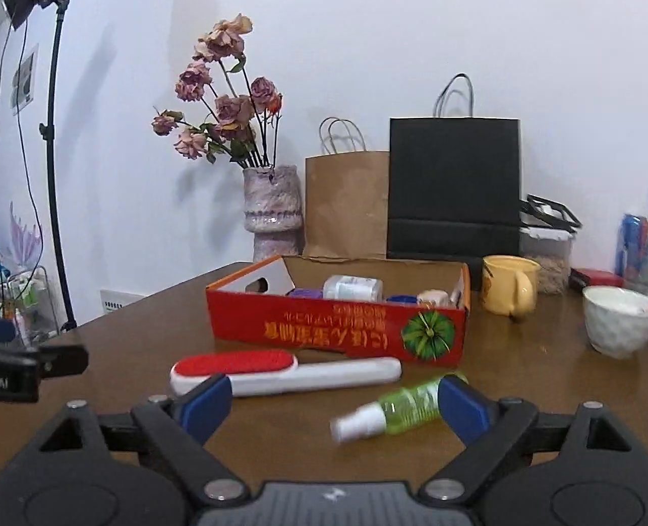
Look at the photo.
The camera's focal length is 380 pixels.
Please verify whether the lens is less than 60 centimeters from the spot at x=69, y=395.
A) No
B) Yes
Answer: B
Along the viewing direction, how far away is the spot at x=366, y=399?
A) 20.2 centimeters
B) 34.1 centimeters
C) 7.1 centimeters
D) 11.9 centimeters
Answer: B
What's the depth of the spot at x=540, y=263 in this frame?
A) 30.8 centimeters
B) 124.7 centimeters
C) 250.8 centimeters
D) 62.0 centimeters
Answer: D
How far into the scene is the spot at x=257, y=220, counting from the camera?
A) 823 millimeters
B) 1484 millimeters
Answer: A
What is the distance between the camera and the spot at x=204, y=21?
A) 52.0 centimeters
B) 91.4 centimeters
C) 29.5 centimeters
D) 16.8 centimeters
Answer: B
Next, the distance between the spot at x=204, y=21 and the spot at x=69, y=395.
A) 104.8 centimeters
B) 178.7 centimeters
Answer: A
